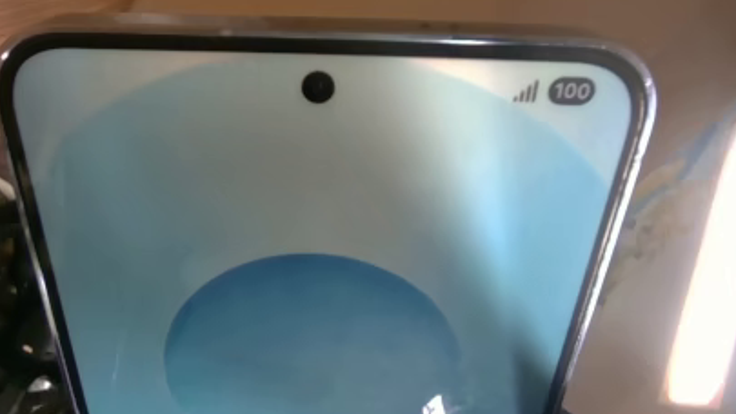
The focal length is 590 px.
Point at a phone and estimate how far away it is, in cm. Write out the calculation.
Pixel: (322, 195)
Opposite edges: (40, 280), (600, 280)
Span in pixels = 600 − 40 = 560 px
Actual span ≈ 7.4 cm
Distance from the camera = focal length × actual span ÷ span in pixels = 590 × 7.4 ÷ 560 = 7.8 cm
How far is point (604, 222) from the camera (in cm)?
7.2
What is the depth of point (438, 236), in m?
0.074
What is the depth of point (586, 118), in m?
0.066
